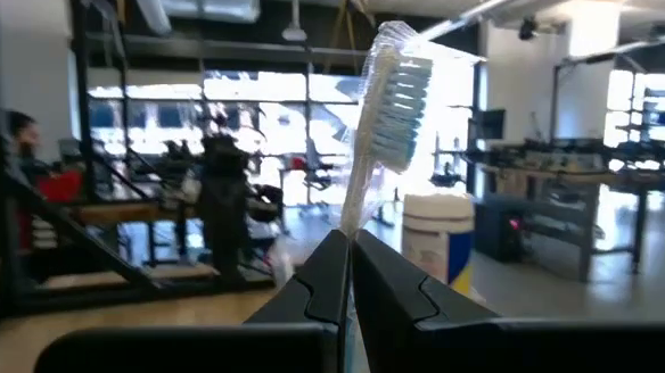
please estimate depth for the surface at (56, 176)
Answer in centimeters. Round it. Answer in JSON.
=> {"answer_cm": 164}
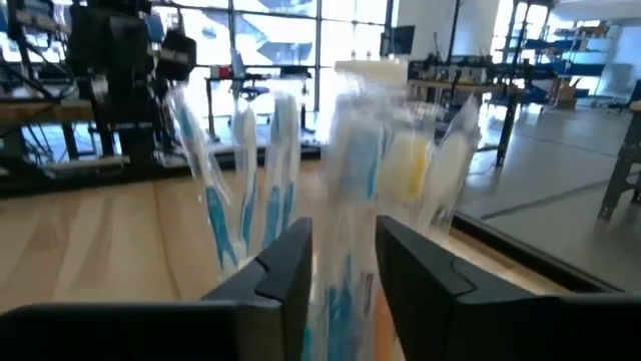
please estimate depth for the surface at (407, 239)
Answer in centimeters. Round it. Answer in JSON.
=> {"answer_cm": 9}
